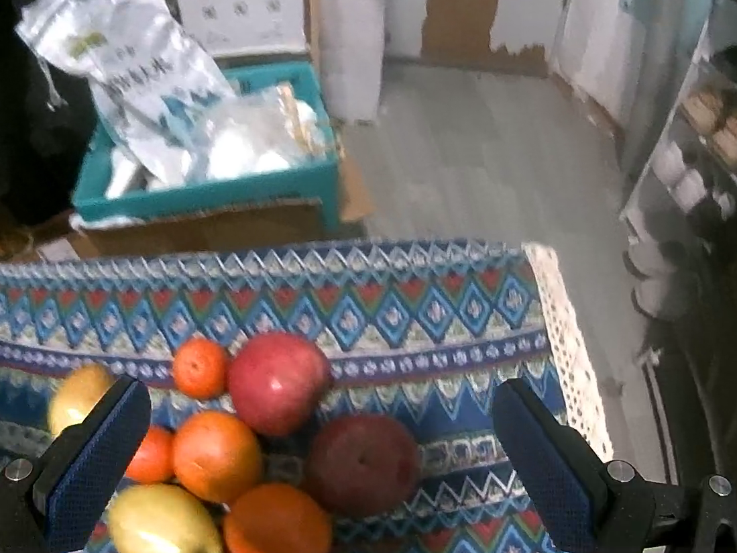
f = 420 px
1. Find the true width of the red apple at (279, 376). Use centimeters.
6.1 cm
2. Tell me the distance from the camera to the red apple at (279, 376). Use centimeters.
25.2 cm
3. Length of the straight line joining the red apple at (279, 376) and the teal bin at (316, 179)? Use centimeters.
30.3 cm
